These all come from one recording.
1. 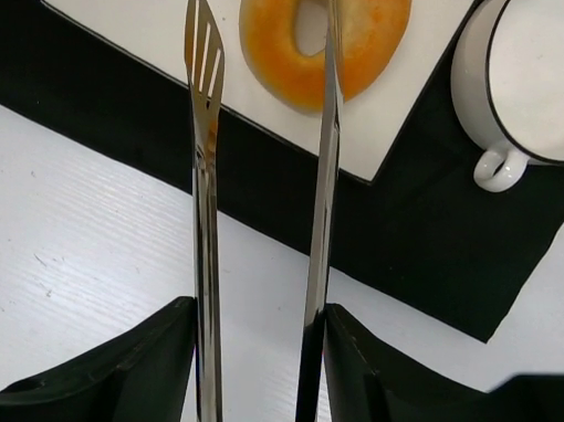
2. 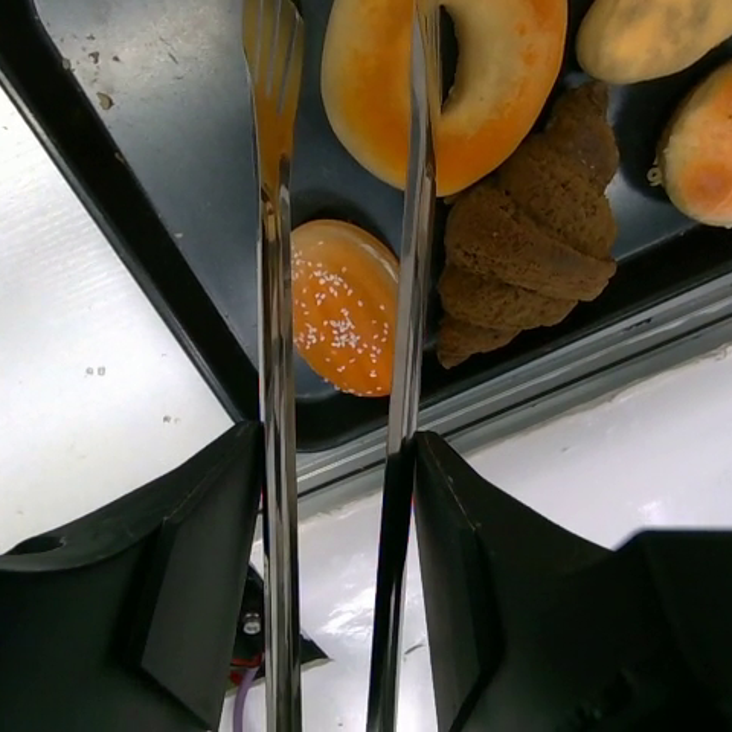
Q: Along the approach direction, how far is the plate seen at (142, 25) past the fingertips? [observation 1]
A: 17.2 cm
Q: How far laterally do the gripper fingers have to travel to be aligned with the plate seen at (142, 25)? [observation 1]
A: 6.9 cm left
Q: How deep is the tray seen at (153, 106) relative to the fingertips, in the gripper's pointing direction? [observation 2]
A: 13.7 cm
